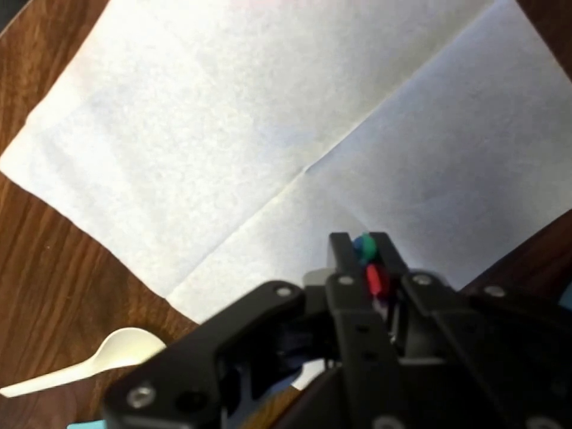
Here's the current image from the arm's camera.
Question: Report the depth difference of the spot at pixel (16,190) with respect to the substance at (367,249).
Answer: ~0.083 meters

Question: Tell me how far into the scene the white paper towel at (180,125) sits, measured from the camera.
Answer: ~0.225 meters

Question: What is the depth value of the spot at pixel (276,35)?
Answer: ~0.204 meters

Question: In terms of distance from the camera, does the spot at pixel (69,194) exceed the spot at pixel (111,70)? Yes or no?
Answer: yes

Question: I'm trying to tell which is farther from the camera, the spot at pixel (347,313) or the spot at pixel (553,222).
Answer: the spot at pixel (553,222)

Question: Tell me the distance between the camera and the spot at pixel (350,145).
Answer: ~0.227 meters

